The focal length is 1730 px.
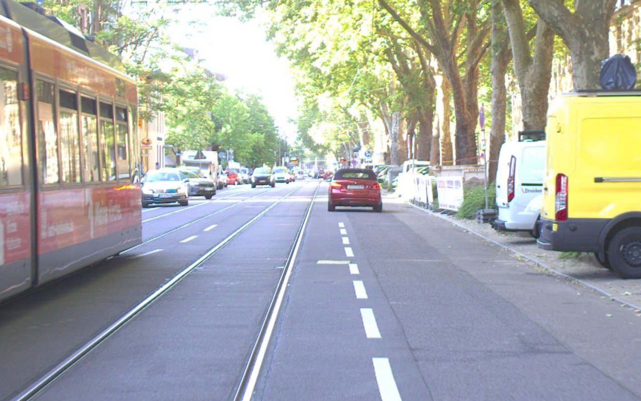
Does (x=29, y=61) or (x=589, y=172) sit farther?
(x=589, y=172)

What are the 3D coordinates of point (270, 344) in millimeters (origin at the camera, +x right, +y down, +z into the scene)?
(-432, 1234, 14957)

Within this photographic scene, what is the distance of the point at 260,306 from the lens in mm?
18780

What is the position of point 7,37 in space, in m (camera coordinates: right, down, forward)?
(-2.88, -1.49, 15.92)

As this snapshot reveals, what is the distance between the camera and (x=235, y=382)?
12388mm

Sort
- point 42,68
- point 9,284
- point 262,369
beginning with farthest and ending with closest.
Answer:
point 42,68 > point 9,284 > point 262,369

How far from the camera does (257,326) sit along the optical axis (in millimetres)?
16550

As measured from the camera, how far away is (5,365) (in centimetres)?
1365

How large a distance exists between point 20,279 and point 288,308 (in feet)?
11.6

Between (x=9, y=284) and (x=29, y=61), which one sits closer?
(x=9, y=284)

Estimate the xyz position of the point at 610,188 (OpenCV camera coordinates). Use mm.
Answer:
(3876, -157, 23073)

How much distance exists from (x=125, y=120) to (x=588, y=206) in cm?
681

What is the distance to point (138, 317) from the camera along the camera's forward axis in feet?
58.2

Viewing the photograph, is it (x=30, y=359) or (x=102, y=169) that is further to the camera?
(x=102, y=169)

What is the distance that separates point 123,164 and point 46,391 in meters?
12.1

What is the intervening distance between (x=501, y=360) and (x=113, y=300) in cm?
712

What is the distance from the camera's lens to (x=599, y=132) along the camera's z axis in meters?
23.1

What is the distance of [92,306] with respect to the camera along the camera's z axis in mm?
18881

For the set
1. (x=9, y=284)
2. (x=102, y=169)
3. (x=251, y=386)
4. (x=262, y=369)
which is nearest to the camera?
(x=251, y=386)

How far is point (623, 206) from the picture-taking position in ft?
75.6

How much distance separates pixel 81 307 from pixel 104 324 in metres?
1.97

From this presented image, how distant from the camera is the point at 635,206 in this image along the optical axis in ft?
75.7

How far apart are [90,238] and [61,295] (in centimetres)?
85
